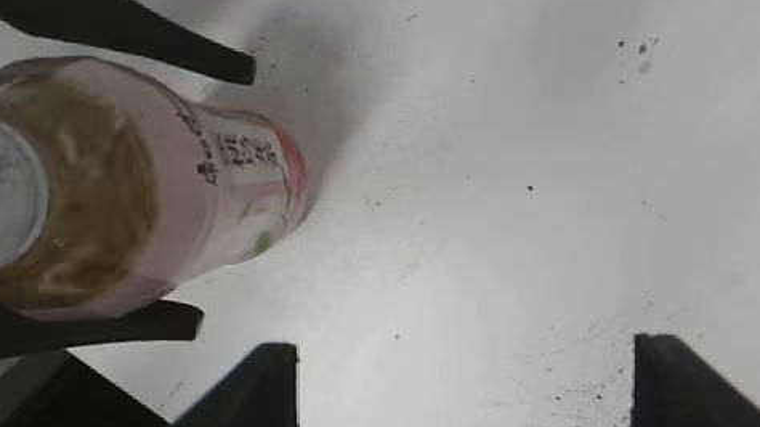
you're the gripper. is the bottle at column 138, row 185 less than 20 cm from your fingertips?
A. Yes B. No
A
